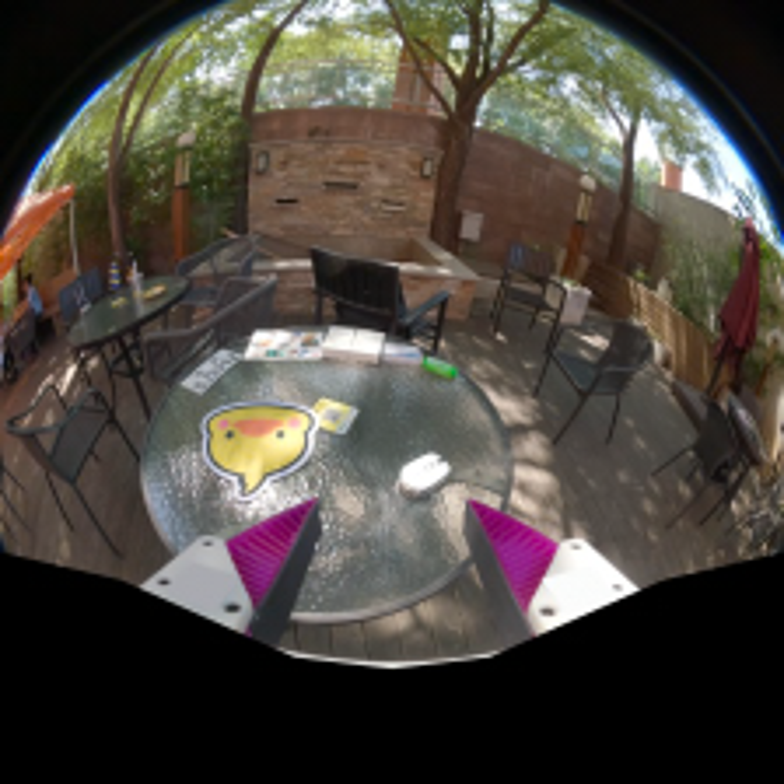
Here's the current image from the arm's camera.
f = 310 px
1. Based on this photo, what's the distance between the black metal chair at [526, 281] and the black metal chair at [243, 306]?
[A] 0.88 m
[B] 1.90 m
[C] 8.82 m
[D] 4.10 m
D
